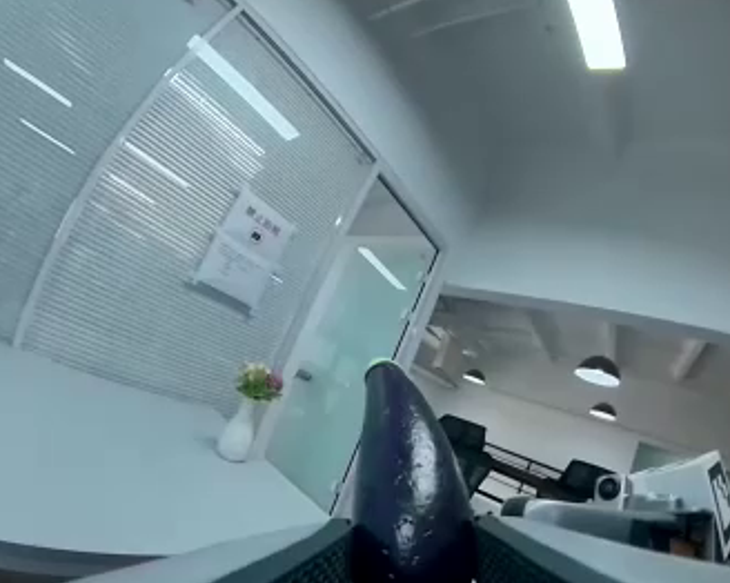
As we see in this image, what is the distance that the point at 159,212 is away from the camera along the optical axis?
134.2 centimetres

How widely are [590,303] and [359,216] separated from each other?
1.589 meters

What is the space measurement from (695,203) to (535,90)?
1.516 meters

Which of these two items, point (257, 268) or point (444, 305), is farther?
point (444, 305)

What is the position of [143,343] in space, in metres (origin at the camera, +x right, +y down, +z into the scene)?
(-0.933, 0.185, 1.314)

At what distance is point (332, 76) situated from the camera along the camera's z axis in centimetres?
184.1

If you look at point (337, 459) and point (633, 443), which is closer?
point (337, 459)

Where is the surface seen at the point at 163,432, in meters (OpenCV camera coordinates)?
(-0.639, 0.408, 0.930)

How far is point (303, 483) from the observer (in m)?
1.965

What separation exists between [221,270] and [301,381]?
2.555 ft

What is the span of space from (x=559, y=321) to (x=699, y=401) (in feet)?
10.774

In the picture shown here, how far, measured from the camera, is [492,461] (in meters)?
1.745

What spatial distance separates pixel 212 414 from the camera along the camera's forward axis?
1.363 metres

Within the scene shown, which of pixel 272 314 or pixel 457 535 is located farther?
pixel 272 314

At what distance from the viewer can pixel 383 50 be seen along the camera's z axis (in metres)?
2.089

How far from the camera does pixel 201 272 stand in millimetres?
1477

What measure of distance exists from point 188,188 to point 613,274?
2.420m

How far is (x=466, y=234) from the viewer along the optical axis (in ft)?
9.515

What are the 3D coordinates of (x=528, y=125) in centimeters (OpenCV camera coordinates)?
(138.7, -153.8, 271.1)

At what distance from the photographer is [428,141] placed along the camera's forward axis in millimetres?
2467

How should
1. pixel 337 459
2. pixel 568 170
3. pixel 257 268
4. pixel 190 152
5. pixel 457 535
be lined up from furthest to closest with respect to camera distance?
pixel 568 170
pixel 337 459
pixel 257 268
pixel 190 152
pixel 457 535

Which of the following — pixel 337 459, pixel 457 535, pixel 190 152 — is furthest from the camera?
pixel 337 459

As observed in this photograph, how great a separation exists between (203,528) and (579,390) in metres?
6.579
